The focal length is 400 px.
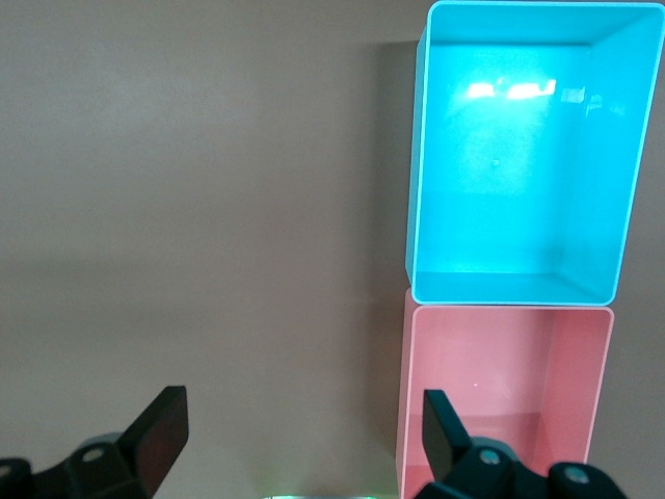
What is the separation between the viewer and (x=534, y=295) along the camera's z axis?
1.599 feet

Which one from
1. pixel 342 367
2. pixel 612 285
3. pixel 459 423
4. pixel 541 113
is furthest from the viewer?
pixel 342 367

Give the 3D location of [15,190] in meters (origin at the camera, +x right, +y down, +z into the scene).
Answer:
(-0.427, -0.080, 0.531)

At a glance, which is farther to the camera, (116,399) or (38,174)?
(116,399)

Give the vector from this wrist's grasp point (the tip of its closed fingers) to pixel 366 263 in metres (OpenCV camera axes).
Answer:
(0.054, -0.043, 0.395)

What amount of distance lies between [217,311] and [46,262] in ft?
0.804

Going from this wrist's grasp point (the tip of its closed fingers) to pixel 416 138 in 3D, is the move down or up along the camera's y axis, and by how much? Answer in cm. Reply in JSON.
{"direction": "up", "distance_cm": 19.1}

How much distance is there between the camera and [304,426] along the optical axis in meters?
0.618

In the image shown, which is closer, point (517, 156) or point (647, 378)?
point (517, 156)

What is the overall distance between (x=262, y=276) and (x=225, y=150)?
0.175m

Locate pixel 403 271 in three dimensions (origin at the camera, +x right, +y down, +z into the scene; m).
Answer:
(0.096, 0.029, 0.562)

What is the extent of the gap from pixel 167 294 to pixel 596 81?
623 millimetres

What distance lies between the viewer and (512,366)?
595 mm

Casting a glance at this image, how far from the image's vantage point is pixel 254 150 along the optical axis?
521 mm

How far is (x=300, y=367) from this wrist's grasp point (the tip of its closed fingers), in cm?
44.7

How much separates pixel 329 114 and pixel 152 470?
46.2 centimetres

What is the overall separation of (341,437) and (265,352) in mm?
182

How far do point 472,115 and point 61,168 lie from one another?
0.540m

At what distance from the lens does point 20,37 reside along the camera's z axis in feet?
1.605

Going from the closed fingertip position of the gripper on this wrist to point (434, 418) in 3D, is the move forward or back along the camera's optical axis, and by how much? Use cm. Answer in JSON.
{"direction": "back", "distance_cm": 3.5}

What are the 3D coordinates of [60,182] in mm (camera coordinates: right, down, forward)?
(-364, -91, 529)

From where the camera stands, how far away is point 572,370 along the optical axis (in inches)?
21.27

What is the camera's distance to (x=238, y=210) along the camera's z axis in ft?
1.770

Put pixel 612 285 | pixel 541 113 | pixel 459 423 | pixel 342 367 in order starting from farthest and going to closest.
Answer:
pixel 342 367 > pixel 541 113 > pixel 612 285 > pixel 459 423

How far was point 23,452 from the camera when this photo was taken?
24.53 inches

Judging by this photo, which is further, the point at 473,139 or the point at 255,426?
the point at 255,426

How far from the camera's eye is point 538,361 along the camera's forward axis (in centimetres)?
59.3
